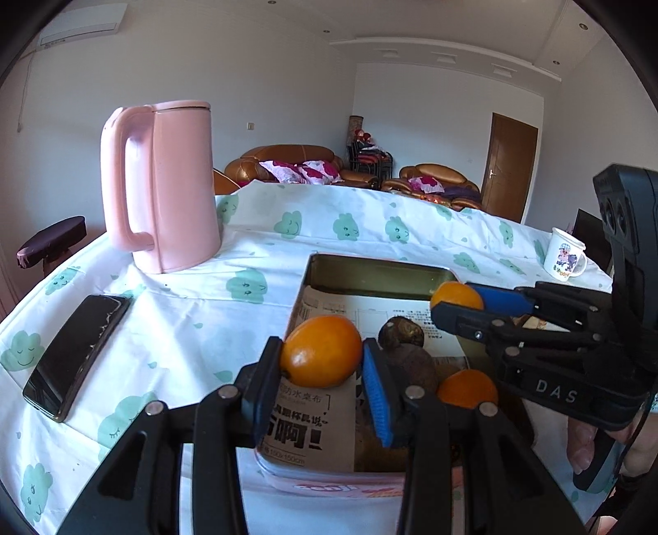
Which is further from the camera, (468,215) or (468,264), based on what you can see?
(468,215)

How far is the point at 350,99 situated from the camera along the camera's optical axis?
384.7 centimetres

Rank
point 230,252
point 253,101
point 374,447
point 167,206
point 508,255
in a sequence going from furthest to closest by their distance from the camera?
point 253,101
point 508,255
point 230,252
point 167,206
point 374,447

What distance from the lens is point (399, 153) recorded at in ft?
13.084

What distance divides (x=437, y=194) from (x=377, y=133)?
1867 mm

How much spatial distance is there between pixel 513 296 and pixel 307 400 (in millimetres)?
156

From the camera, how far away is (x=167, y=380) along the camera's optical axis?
5.85 inches

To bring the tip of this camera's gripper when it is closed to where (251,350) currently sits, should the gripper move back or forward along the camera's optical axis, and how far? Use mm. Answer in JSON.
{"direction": "forward", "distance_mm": 57}

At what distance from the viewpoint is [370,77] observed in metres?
3.547

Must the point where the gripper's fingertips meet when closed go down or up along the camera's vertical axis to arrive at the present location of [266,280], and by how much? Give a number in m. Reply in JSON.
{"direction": "up", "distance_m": 0.037}

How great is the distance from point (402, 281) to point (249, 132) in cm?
296.7

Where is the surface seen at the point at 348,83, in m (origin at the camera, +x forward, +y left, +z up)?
(3.584, -0.491, 3.680)

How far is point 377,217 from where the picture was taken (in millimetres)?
434

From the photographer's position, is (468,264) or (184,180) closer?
(184,180)

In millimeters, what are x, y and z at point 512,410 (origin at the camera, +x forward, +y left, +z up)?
(112, -124, -83)

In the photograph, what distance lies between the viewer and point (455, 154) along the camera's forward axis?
137.01 inches

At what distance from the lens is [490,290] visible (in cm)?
14.8

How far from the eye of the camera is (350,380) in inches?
6.74

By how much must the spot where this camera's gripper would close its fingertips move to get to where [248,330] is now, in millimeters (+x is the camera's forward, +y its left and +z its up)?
(75, 62, -7)

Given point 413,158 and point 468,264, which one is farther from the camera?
point 413,158

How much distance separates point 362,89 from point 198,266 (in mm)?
5124

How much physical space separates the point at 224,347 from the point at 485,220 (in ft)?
1.789

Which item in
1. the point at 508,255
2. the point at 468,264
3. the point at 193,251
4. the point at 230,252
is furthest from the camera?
the point at 508,255

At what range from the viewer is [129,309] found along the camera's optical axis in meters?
0.208

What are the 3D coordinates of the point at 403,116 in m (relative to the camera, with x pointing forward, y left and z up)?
(3.634, -1.470, 2.959)

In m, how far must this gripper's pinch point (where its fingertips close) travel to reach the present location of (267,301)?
0.128

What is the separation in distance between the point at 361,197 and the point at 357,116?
186.42 inches
